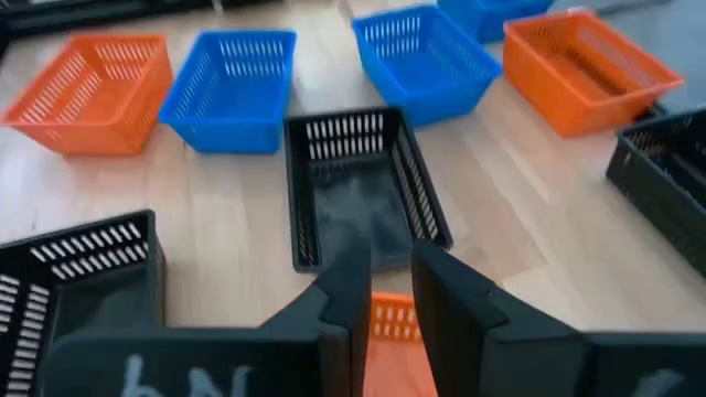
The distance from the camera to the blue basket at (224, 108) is 41.9 cm.
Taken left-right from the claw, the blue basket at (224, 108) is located 16.2 cm to the left.
